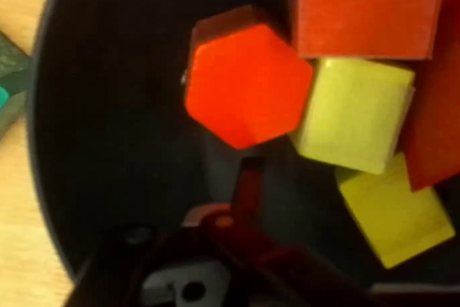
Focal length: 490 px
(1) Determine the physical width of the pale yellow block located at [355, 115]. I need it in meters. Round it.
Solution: 0.03
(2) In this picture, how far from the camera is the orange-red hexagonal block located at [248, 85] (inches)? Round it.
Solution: 6
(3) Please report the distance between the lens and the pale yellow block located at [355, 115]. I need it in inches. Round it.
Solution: 6
